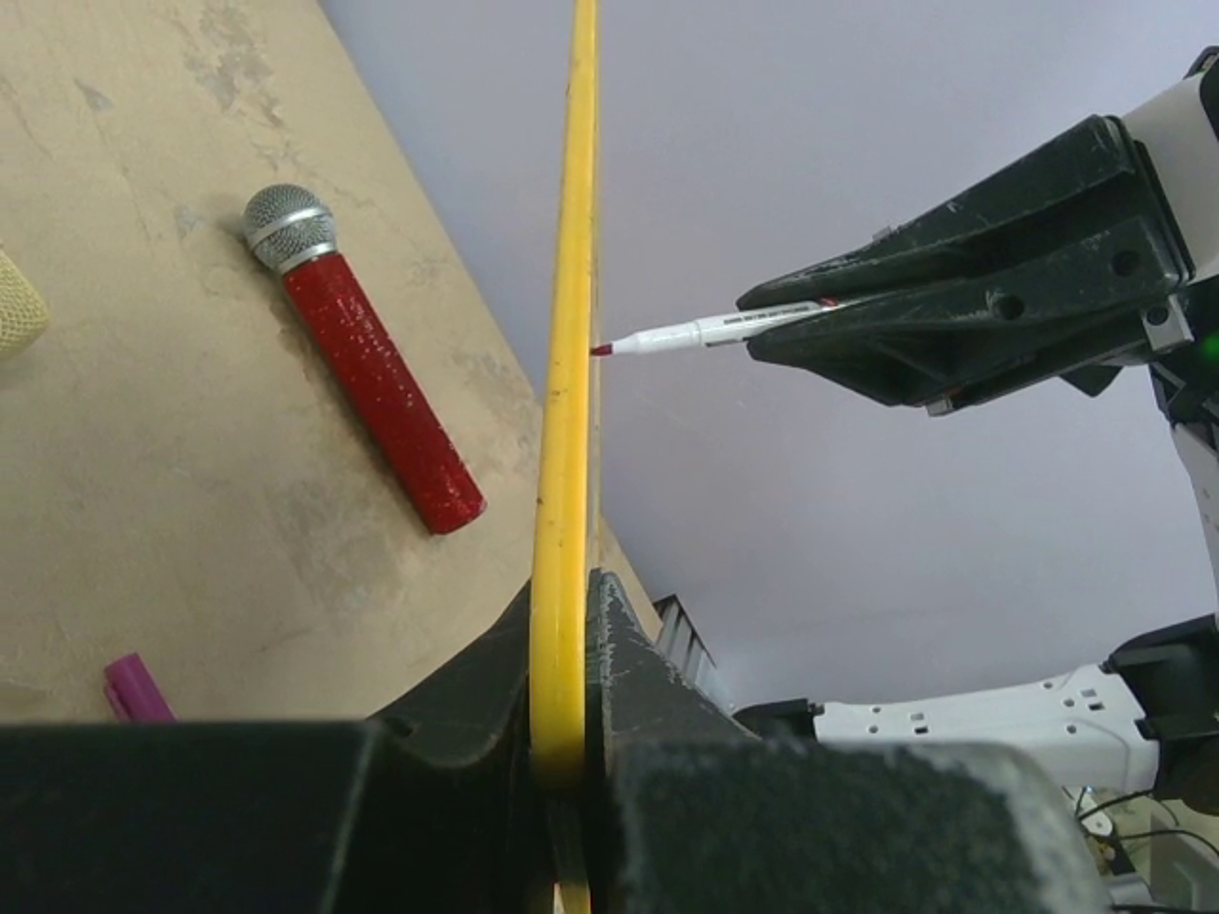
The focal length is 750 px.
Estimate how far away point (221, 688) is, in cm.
30.7
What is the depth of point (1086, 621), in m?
0.73
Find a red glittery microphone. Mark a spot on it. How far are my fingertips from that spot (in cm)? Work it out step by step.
Where the fingertips would meet: at (580, 585), depth ~ 14.8 cm
Red glittery microphone: at (290, 223), depth ~ 42.0 cm
Ahead = object depth - fingertip depth = 42.0 - 14.8 = 27.2 cm
Right of the fingertips ~ -18.1 cm
Down from the fingertips ~ -16.1 cm
Distance = sqrt(ahead**2 + right**2 + down**2) = sqrt(27.2**2 + (-18.1)**2 + (-16.1)**2) = 36.4 cm
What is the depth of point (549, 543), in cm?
9.0
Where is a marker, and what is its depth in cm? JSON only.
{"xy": [730, 328], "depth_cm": 24.4}
